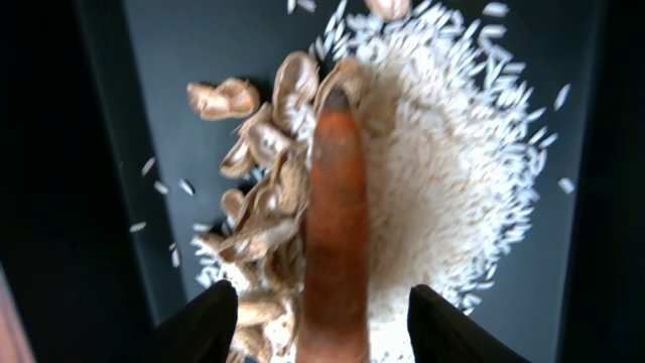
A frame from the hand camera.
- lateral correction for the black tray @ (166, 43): Left.
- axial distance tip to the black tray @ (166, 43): 2 inches.
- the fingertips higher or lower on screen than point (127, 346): Higher.
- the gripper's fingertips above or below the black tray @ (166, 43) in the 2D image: Below.
